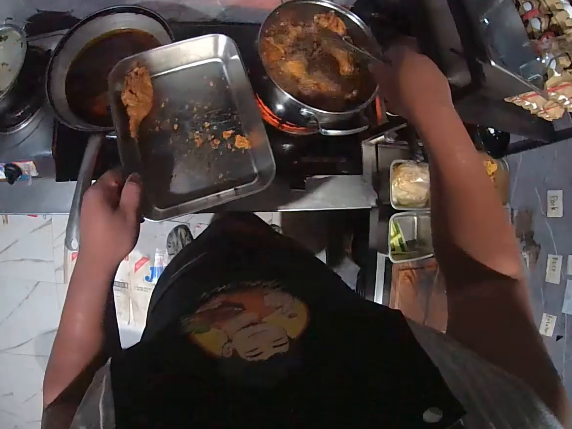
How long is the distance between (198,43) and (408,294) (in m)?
0.812

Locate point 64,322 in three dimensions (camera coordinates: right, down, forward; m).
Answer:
(-0.289, 0.150, 0.304)

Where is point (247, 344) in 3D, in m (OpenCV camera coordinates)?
(-0.032, 0.113, 0.244)

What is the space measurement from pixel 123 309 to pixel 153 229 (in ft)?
1.384

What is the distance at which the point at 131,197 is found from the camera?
34.1 cm

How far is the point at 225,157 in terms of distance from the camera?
0.441 m

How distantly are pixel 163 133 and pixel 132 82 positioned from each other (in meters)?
0.094

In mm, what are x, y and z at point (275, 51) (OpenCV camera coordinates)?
(-17, -334, 559)

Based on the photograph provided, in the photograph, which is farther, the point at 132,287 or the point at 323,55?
the point at 132,287

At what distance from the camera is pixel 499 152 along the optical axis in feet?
2.412

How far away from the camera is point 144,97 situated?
0.379 meters

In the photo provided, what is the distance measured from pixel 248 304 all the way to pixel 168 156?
0.258 metres

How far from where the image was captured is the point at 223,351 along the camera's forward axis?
0.235m

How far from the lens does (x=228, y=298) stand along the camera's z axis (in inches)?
11.98

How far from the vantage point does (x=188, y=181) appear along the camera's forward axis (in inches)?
16.84

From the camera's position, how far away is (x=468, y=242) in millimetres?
333

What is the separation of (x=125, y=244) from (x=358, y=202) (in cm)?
61.3

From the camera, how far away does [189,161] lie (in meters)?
0.430

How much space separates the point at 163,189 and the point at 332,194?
0.467 metres
